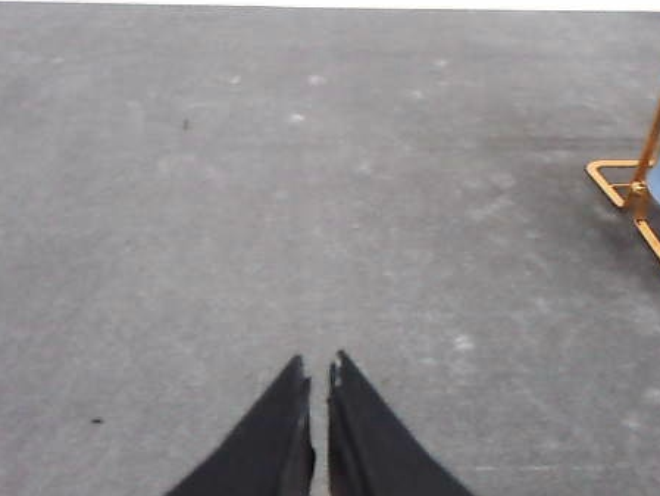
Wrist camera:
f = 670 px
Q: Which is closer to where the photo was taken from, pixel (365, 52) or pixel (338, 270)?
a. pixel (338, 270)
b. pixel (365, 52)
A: a.
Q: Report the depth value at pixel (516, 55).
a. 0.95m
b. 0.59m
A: b.
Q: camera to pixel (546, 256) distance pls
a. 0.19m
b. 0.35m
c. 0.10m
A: b.
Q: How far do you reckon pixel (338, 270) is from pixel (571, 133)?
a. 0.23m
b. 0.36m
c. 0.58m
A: a.
